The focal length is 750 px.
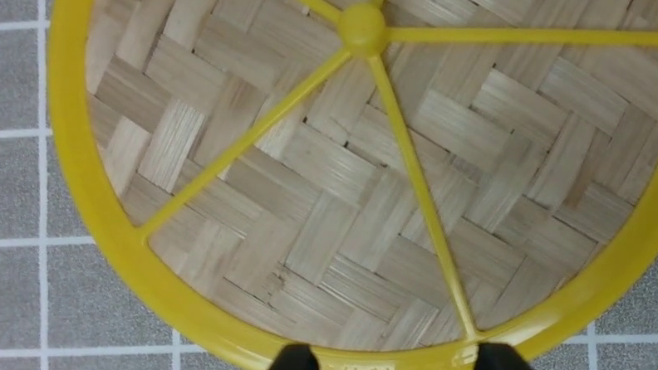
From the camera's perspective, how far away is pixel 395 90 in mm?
224

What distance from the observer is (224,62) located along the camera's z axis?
0.24m

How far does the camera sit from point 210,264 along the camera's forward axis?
238 mm

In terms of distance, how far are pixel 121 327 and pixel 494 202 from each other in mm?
134

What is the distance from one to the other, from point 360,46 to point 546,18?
57 mm

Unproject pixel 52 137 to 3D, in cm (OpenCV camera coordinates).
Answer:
(-9.6, -1.6, 27.1)

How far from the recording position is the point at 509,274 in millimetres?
222

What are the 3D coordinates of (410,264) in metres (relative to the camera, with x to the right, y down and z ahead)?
(0.024, 0.024, 0.224)

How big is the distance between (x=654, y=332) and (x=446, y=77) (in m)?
0.11

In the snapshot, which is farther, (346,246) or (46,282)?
(46,282)

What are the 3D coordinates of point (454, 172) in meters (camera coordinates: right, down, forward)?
(0.037, -0.004, 0.222)

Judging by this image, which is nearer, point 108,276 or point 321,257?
point 321,257

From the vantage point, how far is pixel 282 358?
108 millimetres

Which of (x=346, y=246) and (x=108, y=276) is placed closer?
(x=346, y=246)

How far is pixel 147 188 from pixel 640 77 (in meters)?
0.16

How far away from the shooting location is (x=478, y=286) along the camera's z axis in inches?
8.77

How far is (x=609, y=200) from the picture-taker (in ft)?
0.72

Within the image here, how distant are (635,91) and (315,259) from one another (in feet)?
0.36

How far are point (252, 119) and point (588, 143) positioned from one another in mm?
102

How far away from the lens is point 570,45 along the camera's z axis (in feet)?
0.73

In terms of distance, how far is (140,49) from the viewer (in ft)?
0.81
